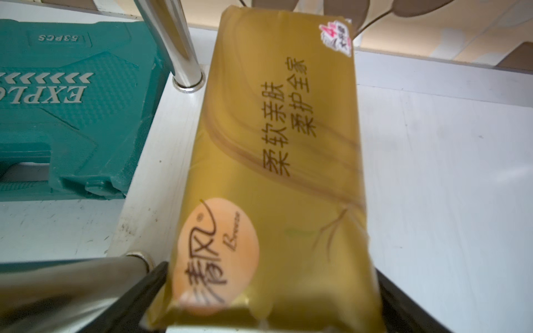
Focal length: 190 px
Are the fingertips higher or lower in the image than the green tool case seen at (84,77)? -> Lower.
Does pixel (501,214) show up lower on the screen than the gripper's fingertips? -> Nope.
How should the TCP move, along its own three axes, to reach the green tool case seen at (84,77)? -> 17.8 centimetres to the left, then 7.9 centimetres up, then 13.7 centimetres forward.
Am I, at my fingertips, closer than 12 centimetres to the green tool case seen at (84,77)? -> Nope.
